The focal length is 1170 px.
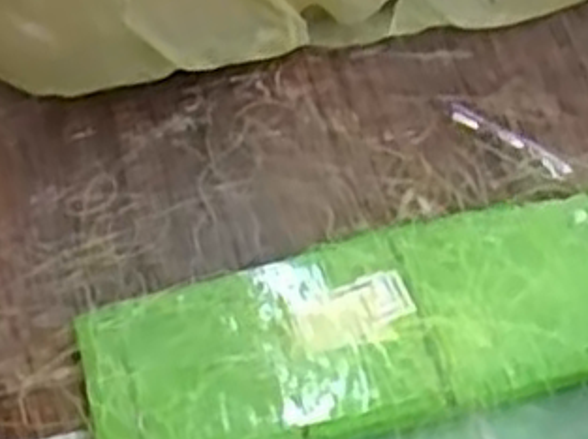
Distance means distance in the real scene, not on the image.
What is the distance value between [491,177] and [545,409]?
77 mm

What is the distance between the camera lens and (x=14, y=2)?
34.1cm

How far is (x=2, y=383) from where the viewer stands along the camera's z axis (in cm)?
33.5

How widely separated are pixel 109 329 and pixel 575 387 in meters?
0.133

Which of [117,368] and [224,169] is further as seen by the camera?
[224,169]

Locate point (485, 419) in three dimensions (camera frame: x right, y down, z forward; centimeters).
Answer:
(5.3, 5.6, 34.1)

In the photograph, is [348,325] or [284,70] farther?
[284,70]

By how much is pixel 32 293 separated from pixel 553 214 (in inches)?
6.31

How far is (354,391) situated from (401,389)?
0.013m

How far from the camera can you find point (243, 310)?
0.339 metres

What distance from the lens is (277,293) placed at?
343mm

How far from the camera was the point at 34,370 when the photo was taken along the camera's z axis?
1.103 feet

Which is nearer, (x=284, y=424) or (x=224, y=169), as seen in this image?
(x=284, y=424)

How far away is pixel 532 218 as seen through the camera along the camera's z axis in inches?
14.43

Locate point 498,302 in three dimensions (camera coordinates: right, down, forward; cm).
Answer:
(5.9, 2.4, 34.8)

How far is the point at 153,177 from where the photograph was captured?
1.235 feet

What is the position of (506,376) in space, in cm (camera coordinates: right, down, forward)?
(5.9, 4.4, 33.8)

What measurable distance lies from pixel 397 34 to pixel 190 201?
0.097 m

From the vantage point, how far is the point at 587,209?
36.9 cm

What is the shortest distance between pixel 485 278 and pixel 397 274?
0.085 ft

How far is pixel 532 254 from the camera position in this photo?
0.358m
